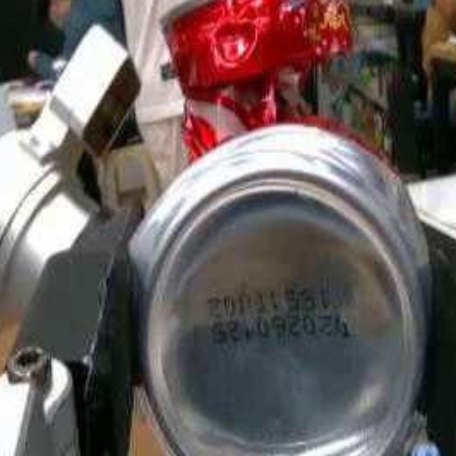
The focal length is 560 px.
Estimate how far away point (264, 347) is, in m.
0.110
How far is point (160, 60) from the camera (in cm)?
122.6
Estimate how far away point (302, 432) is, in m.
0.111
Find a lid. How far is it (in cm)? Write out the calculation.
Position in the image: (282, 258)
Edge pixels: (141, 339), (426, 311)
Apparent size = sqrt((426 - 141)^2 + (339 - 311)^2) = 286 px
Physical size ≈ 5.6 cm
Distance = focal length * physical size / apparent size = 560 * 5.6 / 286 = 11.0 cm
